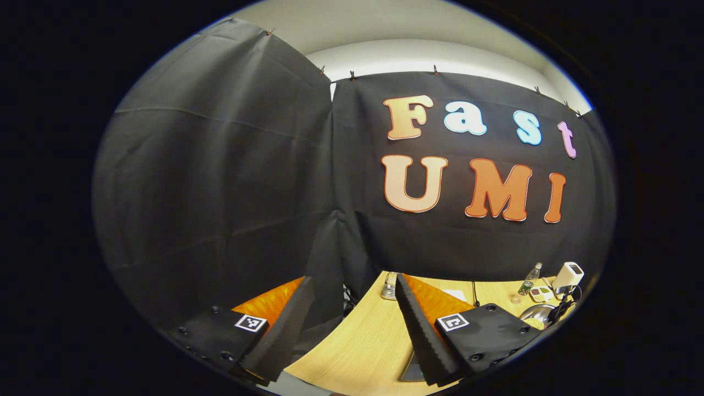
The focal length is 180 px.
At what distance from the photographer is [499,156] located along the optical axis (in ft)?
1.960

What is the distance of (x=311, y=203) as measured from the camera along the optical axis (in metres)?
0.781

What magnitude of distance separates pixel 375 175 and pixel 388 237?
1.225 ft

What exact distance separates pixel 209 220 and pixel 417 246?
853mm

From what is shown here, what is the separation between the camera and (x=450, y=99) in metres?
0.693

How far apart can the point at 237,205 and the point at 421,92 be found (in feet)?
3.497

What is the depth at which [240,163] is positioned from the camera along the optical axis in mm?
441

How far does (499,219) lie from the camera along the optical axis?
0.603 meters

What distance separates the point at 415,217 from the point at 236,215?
2.443ft

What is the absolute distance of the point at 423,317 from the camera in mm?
72

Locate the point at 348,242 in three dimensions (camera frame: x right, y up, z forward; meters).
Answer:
(-0.027, -0.274, 0.972)

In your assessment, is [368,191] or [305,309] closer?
[305,309]

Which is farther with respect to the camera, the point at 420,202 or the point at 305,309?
the point at 420,202

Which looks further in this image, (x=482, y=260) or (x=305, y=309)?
(x=482, y=260)

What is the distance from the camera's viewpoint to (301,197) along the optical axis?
2.355 feet

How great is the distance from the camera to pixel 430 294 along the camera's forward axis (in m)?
0.097

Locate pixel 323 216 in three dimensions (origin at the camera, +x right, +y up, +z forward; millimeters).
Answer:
(-148, -95, 872)
